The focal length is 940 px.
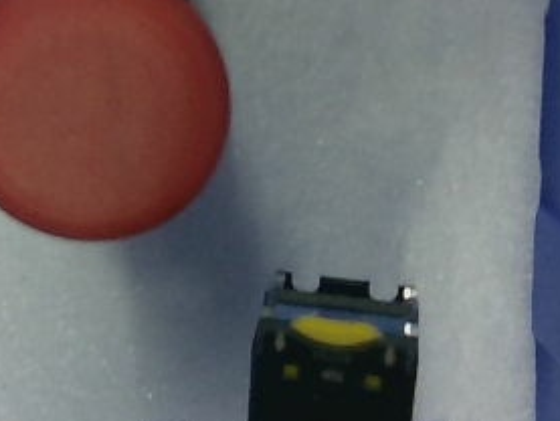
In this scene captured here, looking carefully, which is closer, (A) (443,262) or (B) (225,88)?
(B) (225,88)

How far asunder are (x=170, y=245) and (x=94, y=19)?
9.9cm

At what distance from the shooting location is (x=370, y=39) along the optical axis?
202 millimetres

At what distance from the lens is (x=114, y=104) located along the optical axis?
12.2 cm

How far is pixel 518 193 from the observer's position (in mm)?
218

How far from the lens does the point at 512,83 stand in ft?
0.688

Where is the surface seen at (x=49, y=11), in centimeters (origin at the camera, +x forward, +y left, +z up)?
(11.7, 3.0, 2.5)

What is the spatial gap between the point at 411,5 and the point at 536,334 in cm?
8.4

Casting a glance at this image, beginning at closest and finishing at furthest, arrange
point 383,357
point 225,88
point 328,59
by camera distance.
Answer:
point 225,88
point 383,357
point 328,59

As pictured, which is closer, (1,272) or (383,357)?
(383,357)

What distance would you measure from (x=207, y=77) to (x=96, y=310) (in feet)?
0.341

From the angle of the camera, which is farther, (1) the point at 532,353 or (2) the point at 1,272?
(1) the point at 532,353

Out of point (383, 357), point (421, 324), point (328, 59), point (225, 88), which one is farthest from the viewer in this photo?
point (421, 324)

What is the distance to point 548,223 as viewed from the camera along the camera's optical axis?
8.43 inches

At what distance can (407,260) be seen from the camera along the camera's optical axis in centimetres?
22.0

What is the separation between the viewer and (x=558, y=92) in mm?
205

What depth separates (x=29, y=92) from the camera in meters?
0.120

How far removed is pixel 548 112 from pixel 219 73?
0.110 metres

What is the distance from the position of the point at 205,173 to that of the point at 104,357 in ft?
0.337

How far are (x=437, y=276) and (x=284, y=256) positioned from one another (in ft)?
0.120

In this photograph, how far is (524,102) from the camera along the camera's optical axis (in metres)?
0.211

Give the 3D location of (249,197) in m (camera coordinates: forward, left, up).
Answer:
(0.210, 0.007, 0.003)

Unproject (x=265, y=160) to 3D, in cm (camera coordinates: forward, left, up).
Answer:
(20.8, 0.3, 1.1)
